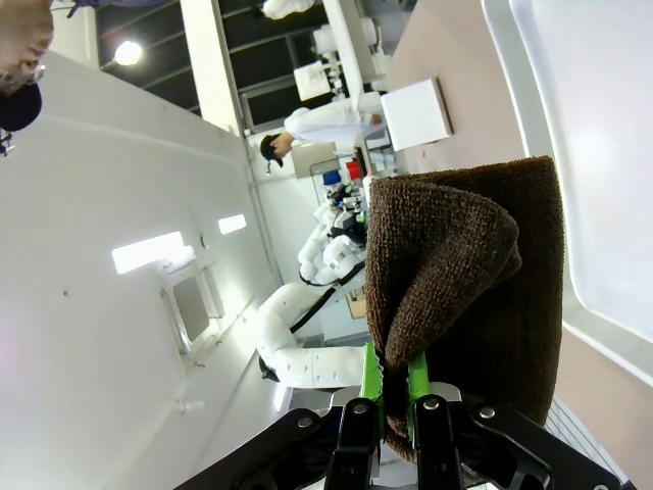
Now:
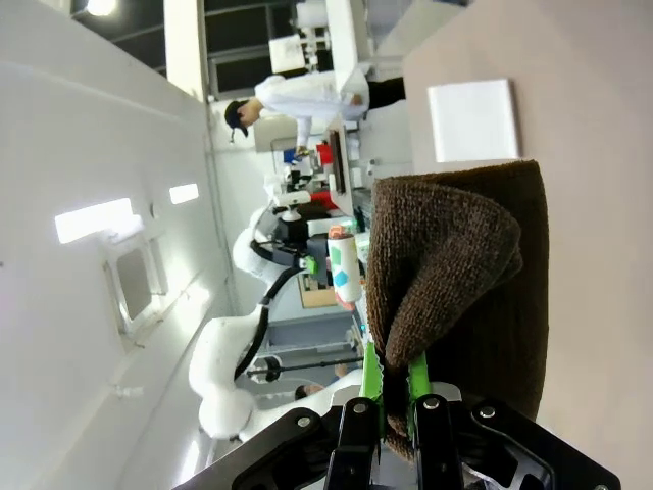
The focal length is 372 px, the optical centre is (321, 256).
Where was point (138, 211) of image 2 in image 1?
[189, 243]
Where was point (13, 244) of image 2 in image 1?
[76, 275]
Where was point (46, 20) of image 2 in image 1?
[80, 76]
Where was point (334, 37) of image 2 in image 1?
[342, 61]
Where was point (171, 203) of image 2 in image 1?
[221, 233]
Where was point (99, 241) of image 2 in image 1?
[154, 271]
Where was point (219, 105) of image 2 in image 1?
[256, 138]
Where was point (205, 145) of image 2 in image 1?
[247, 177]
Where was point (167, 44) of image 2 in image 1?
[198, 85]
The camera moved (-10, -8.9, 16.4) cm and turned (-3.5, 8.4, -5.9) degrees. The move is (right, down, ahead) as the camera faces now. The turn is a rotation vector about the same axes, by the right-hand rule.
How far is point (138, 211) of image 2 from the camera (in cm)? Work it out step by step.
Match in image 1: (189, 243)
Lens distortion: too large to triangulate
Depth ≈ 284.5 cm
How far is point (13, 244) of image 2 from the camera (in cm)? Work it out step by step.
Match in image 1: (76, 275)
Lens distortion: too large to triangulate
Depth ≈ 134.9 cm
